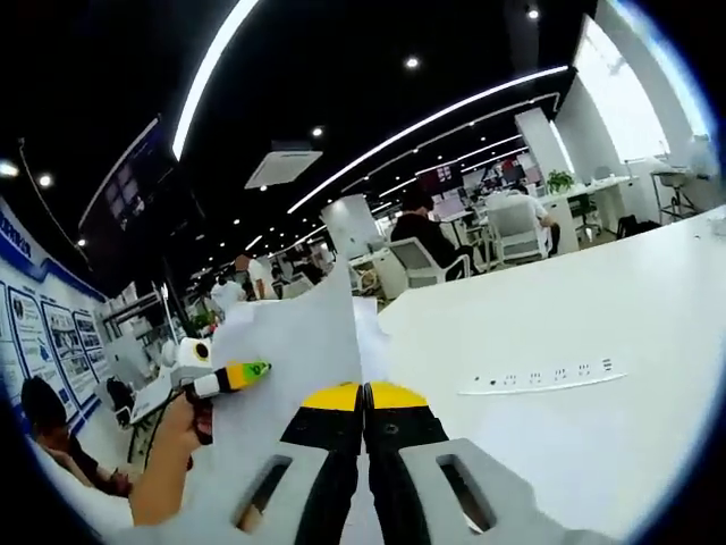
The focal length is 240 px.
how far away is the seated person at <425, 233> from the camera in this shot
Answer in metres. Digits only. 1.72
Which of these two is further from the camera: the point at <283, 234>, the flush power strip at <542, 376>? point at <283, 234>
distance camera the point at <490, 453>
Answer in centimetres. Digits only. 20
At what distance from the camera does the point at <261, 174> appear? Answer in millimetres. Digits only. 2916
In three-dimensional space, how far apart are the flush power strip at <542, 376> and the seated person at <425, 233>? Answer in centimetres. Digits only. 154
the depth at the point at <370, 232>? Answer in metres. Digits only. 5.88
